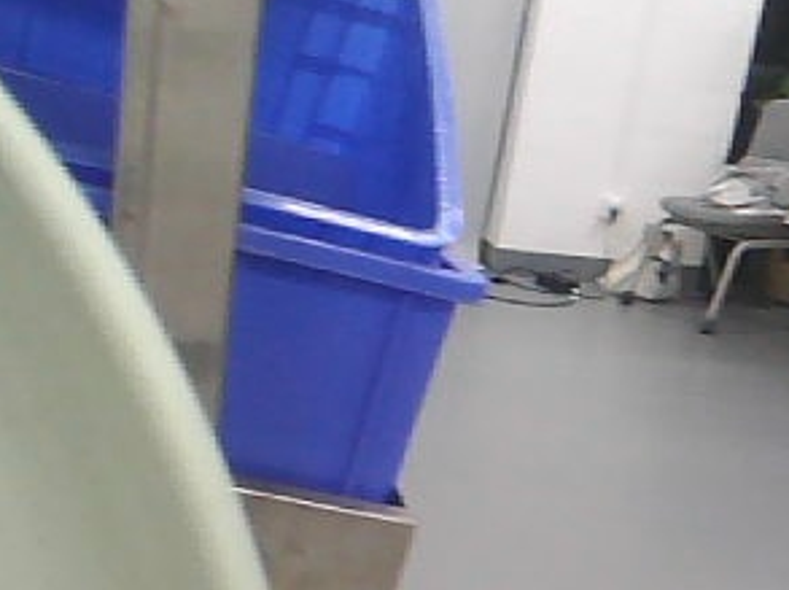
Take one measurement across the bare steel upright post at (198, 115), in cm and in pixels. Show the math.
Actual size: about 6.1 cm
Edges: (119, 107), (248, 120)
Size in pixels = sqrt((248 - 119)^2 + (120 - 107)^2) = 130 px
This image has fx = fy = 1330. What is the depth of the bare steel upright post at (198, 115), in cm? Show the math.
Depth = focal length * actual size / size in pixels = 1330 * 6.1 / 130 = 62.4 cm
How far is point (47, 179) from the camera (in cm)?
11.0
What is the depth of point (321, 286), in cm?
73.3
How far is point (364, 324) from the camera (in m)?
0.745
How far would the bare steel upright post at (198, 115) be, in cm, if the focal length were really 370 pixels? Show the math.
Depth = focal length * actual size / size in pixels = 370 * 6.1 / 130 = 17.4 cm
